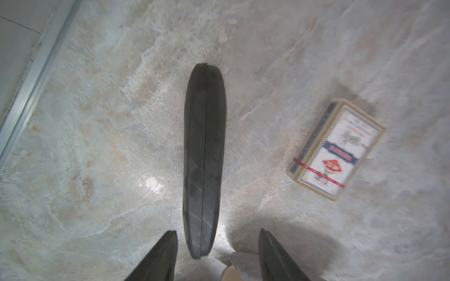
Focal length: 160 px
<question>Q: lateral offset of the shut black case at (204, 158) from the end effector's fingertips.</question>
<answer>left: 1.1 cm</answer>
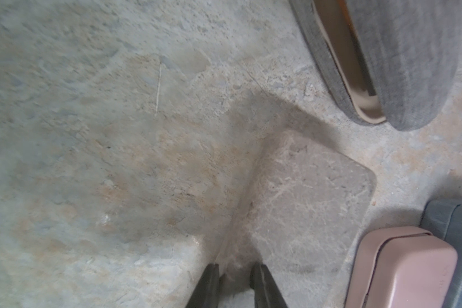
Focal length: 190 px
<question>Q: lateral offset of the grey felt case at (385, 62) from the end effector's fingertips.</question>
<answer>right: 5.8 cm</answer>
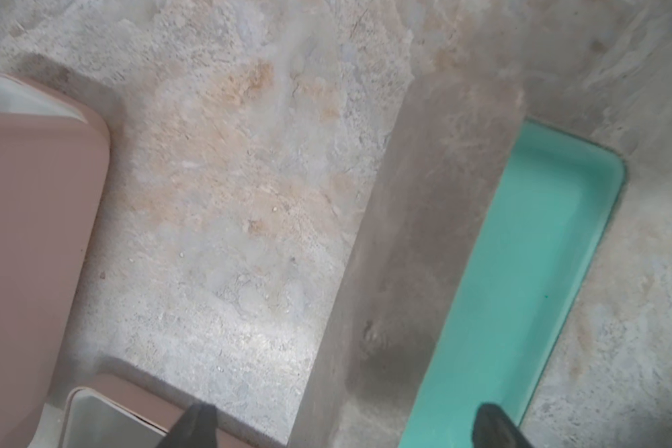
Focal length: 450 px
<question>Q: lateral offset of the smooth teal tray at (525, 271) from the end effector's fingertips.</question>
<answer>right: 6.7 cm</answer>
